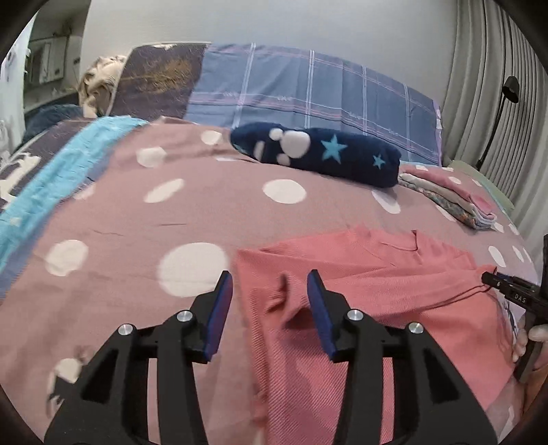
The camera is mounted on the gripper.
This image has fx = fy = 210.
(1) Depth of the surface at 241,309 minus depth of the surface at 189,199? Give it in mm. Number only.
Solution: -119
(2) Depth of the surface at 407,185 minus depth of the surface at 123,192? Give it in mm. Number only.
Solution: 216
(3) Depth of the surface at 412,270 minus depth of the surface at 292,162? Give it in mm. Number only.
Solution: -207
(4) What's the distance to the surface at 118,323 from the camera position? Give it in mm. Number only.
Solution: 130
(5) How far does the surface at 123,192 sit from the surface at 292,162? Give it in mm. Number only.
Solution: 334
